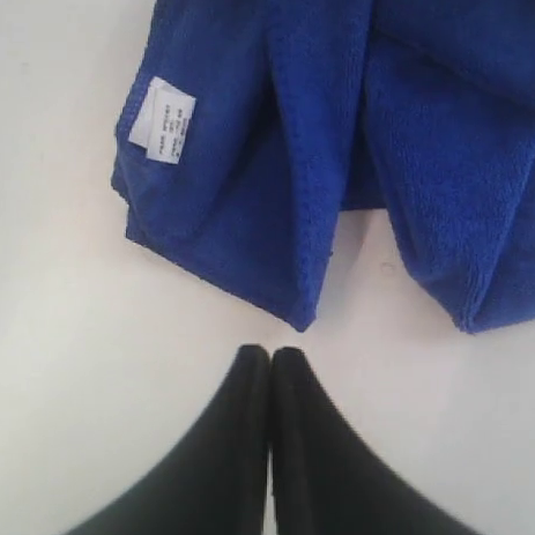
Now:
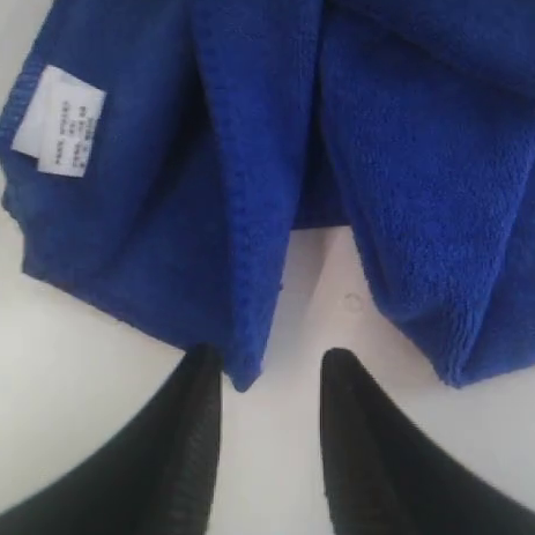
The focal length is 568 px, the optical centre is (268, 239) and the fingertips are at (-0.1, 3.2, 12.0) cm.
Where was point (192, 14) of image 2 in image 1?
[268, 39]
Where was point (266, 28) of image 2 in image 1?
[324, 51]
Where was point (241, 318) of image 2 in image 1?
[302, 273]
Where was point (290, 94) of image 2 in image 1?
[341, 102]
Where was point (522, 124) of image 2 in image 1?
[526, 129]
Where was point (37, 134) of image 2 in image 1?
[146, 130]
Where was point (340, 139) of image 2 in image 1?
[380, 138]
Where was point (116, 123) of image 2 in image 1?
[203, 122]
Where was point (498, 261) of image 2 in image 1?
[504, 235]
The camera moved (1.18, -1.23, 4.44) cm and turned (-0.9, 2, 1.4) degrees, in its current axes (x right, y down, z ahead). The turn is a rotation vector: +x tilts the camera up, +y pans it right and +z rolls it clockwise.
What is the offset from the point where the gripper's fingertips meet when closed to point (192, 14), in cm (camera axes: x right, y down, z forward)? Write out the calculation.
In image 1: (268, 39)
Lens distortion: small
With the camera's turn undone = (268, 39) rotated by (0.9, -2, -1.4) degrees = (243, 29)
Shift in x = 243 - 192 = 51 px
Pixels from centre = 243 - 268 = -25 px
Depth = (focal length * move right - pixels from centre * move ahead) / shift = (568 * 1.18 - (-25) * 4.44) / 51 = (670.24 - (-111)) / 51 = 781.24 / 51 = 15.3 cm
Right of the camera = (x - centre x) * depth / focal length = (192 - 268) * 15.3 / 568 = -2.0 cm
Down from the camera = (y - centre y) * depth / focal length = (14 - 239) * 15.3 / 568 = -6.1 cm
Offset = (right, down, depth) - fingertips = (-2.0, -6.1, 15.3) - (-0.1, 3.2, 12.0) = (-1.9, -9.3, 3.3) cm
Would the fingertips close on that exact spot? no
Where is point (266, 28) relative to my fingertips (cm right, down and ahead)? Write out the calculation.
In image 1: (324, 51)
Lens distortion: small
With the camera's turn undone = (324, 51) rotated by (0.9, -2, -1.4) degrees = (300, 40)
Shift in x = 300 - 266 = 34 px
Pixels from centre = 300 - 268 = 32 px
Depth = (focal length * move right - pixels from centre * move ahead) / shift = (568 * 1.18 - 32 * 4.44) / 34 = (670.24 - 142.08) / 34 = 528.16 / 34 = 15.5 cm
Right of the camera = (x - centre x) * depth / focal length = (266 - 268) * 15.5 / 568 = -0.1 cm
Down from the camera = (y - centre y) * depth / focal length = (28 - 239) * 15.5 / 568 = -5.8 cm
Offset = (right, down, depth) - fingertips = (-0.1, -5.8, 15.5) - (-0.1, 3.2, 12.0) = (0.0, -9.0, 3.5) cm
Would the fingertips close on that exact spot? no
